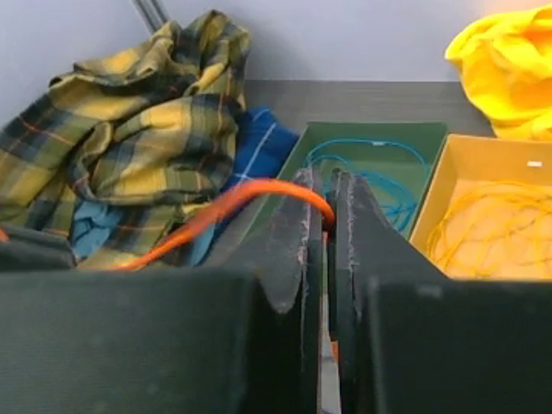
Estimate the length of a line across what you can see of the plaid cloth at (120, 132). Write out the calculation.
Physical span ~ 21.6 cm
Endpoints: (71, 73), (189, 215)
Apparent span = sqrt((189 - 71)**2 + (215 - 73)**2) = 185 px
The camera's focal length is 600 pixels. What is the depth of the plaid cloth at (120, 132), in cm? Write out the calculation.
Depth = focal length * physical span / apparent span = 600 * 21.6 / 185 = 70.1 cm
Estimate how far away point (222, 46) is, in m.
0.834
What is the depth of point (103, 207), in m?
0.696
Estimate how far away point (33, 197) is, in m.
0.677
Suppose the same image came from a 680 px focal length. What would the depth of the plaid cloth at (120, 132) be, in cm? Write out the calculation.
Depth = focal length * physical span / apparent span = 680 * 21.6 / 185 = 79.4 cm
